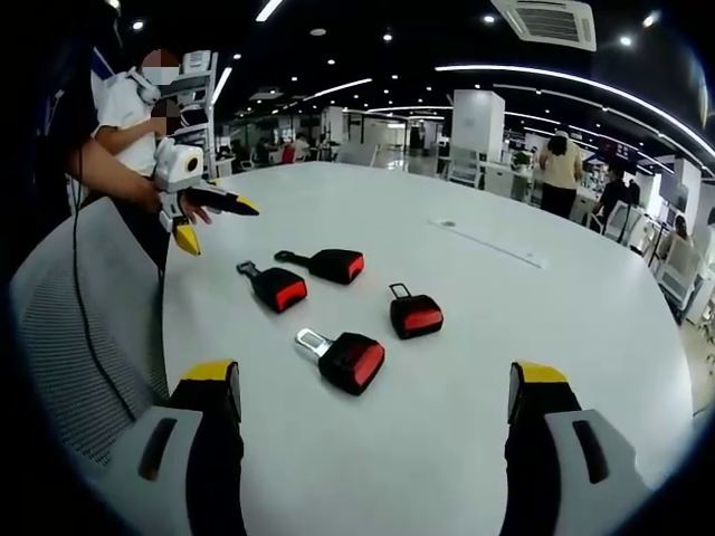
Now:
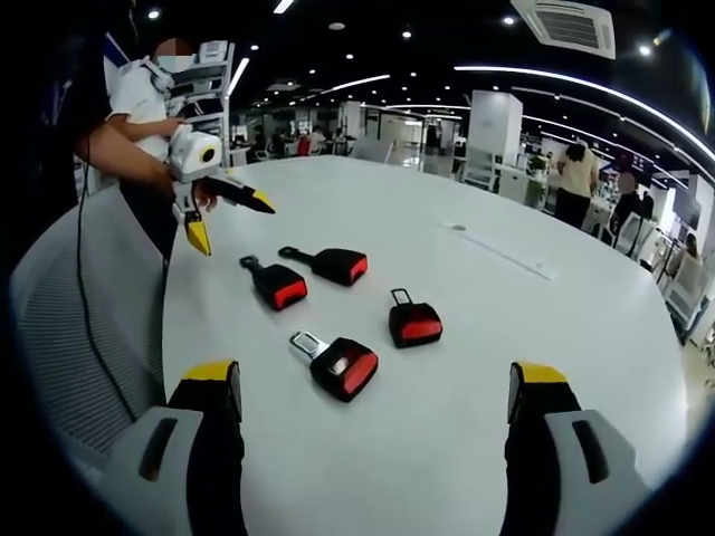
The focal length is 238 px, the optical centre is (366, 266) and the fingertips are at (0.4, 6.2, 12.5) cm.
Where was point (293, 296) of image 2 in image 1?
[293, 297]
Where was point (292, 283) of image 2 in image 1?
[290, 284]
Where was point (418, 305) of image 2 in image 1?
[417, 297]
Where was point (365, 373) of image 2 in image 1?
[374, 364]
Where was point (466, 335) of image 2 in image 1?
[465, 325]
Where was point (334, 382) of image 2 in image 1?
[344, 375]
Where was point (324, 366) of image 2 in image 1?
[332, 361]
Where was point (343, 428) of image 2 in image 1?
[349, 424]
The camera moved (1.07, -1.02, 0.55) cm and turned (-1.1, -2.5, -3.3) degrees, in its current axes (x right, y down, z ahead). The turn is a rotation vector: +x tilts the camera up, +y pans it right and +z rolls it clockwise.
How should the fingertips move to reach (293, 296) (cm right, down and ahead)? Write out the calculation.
Match in image 1: (293, 297)
Lens distortion: small
Without the rotation = (293, 297) rotated by (1.1, 2.5, 3.3) degrees = (303, 288)
Disparity in x = 303 - 293 = 10 px
Pixels from centre = 303 - 366 = -63 px
Depth = (focal length * move right - pixels from centre * move ahead) / disparity = (238 * 1.07 - (-63) * 0.55) / 10 = (254.66 - (-34.65)) / 10 = 289.31 / 10 = 28.9 cm
Right of the camera ~ -9.3 cm
Down from the camera ~ 3.9 cm
Offset = (right, down, depth) - fingertips = (-9.3, 3.9, 28.9) - (0.4, 6.2, 12.5) = (-9.7, -2.3, 16.4) cm
Between the fingers? no
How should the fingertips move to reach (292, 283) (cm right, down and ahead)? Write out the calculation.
Match in image 1: (290, 284)
Lens distortion: small
Without the rotation = (290, 284) rotated by (1.1, 2.5, 3.3) degrees = (301, 275)
Disparity in x = 301 - 292 = 9 px, too small to triangulate
Estimated depth ~ 28.5 cm
Right of the camera ~ -9.2 cm
Down from the camera ~ 2.1 cm
Offset = (right, down, depth) - fingertips = (-9.2, 2.1, 28.5) - (0.4, 6.2, 12.5) = (-9.6, -4.1, 16.0) cm
Between the fingers? no
